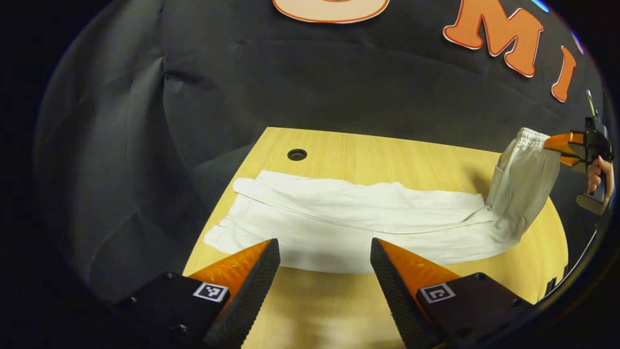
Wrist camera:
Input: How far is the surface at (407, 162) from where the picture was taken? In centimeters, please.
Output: 51 cm.
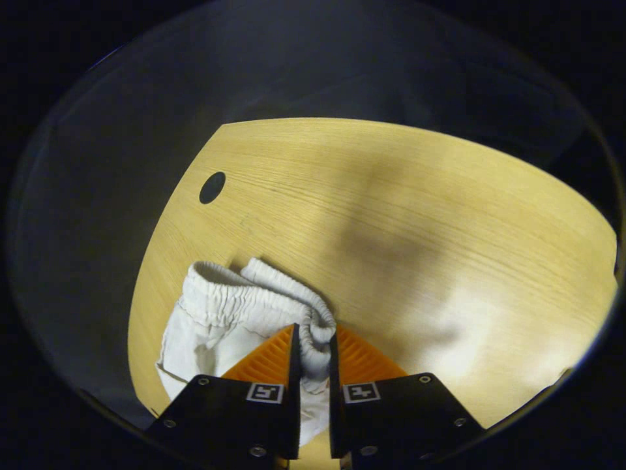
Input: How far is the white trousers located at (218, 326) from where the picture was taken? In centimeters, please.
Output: 14 cm.
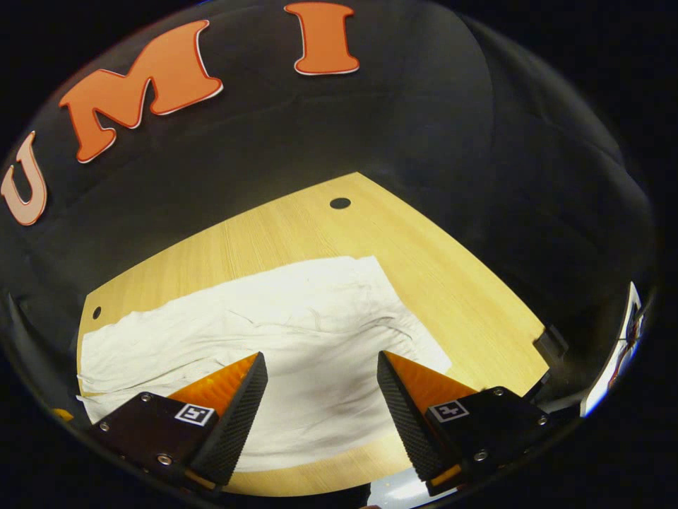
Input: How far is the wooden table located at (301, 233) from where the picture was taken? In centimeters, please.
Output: 49 cm.
